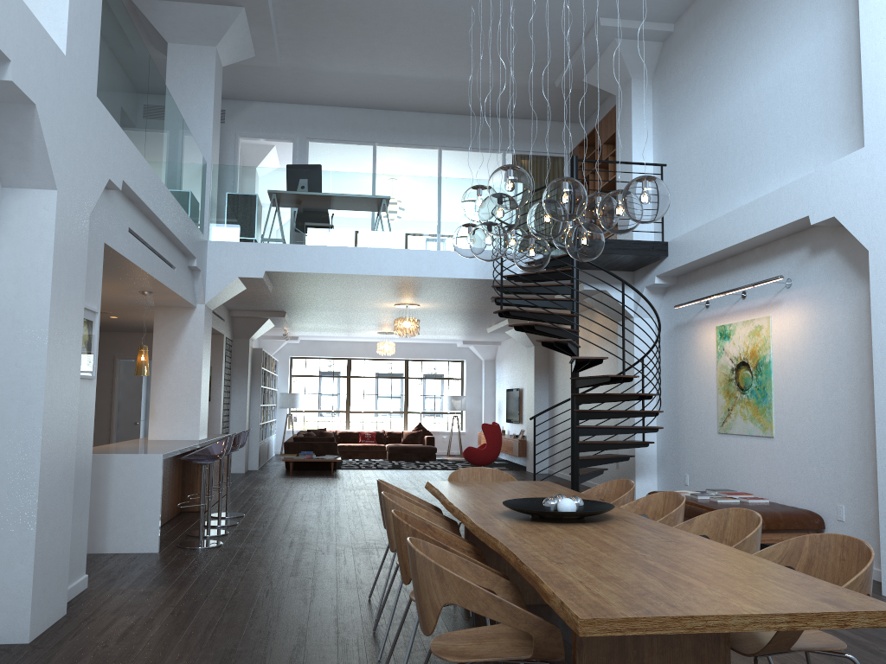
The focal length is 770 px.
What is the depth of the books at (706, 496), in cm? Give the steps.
Opposite edges: (690, 496), (722, 496)
Real size ~ 32.3 cm
Apparent size = 722 - 690 = 32 px
Distance = focal length * real size / apparent size = 770 * 32.3 / 32 = 777.2 cm
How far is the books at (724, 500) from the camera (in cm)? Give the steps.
Opposite edges: (709, 499), (740, 500)
Real size ~ 29.5 cm
Apparent size = sqrt((740 - 709)**2 + (500 - 499)**2) = 31 px
Distance = focal length * real size / apparent size = 770 * 29.5 / 31 = 732.7 cm
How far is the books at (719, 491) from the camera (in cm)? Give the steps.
Opposite edges: (705, 491), (736, 491)
Real size ~ 32.1 cm
Apparent size = 736 - 705 = 31 px
Distance = focal length * real size / apparent size = 770 * 32.1 / 31 = 797.3 cm
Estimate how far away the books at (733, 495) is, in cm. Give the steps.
Opposite edges: (717, 493), (754, 496)
Real size ~ 36.4 cm
Apparent size = sqrt((754 - 717)**2 + (496 - 493)**2) = 37 px
Distance = focal length * real size / apparent size = 770 * 36.4 / 37 = 757.5 cm
